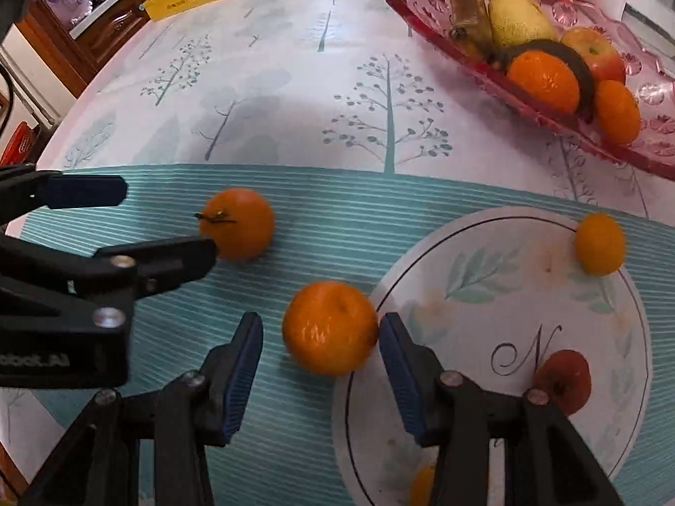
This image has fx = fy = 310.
> Would the claim 'the small orange at [330, 329] sits to the left of the white printed circle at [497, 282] from the camera's view' be accurate? Return JSON.
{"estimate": "yes"}
> Hauling the white printed circle over to the small orange at [330, 329], which side of the white printed circle is the trailing side, right or left? Return JSON.
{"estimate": "right"}
> If the little red fruit at [564, 377] and the white printed circle were towed in a line straight toward the camera, would the little red fruit at [564, 377] be in front? Return JSON.
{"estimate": "yes"}
> If the robot kept only the right half of the image, would the tangerine at [542, 74] still be visible? Return JSON.
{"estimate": "yes"}
> If a loop walks image rows from top to bottom, which of the tangerine at [542, 74] or the little red fruit at [564, 377] does it hit first? Return JSON.
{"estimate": "the tangerine"}
